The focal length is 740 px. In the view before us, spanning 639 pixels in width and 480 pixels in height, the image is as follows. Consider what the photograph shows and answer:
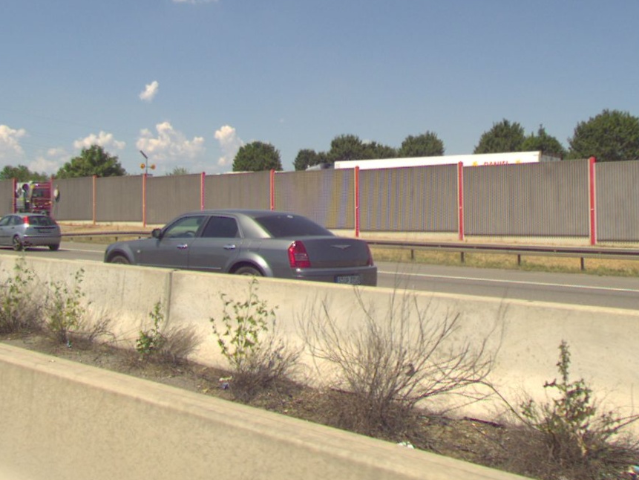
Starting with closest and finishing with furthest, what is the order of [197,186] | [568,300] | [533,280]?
[568,300] < [533,280] < [197,186]

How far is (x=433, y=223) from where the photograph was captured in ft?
113

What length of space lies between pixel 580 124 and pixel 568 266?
58846mm

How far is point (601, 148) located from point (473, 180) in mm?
50853

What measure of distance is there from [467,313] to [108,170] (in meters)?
70.0

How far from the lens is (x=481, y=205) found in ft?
107

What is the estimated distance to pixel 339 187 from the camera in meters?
37.9

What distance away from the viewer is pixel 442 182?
3389cm

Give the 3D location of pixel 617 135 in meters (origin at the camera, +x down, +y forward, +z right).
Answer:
(-10.58, 76.27, 30.90)

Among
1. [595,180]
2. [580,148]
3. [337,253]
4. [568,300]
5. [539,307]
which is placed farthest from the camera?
[580,148]

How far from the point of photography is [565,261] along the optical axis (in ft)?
85.7

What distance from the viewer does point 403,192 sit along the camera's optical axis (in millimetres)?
35343

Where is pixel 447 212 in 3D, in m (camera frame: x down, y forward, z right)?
(-1.24, 33.76, 5.82)

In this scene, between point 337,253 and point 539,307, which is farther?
point 539,307

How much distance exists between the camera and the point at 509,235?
31.9m

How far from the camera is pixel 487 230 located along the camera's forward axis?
107 ft

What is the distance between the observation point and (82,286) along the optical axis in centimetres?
821

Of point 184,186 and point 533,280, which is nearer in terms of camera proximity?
point 533,280

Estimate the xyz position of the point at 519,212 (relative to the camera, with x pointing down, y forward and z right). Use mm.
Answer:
(-1152, 31392, 8462)

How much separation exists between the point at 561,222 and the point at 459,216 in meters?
4.76

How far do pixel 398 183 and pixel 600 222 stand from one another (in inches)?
386

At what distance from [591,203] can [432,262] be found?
71.0 ft

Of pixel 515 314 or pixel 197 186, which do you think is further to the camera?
pixel 197 186
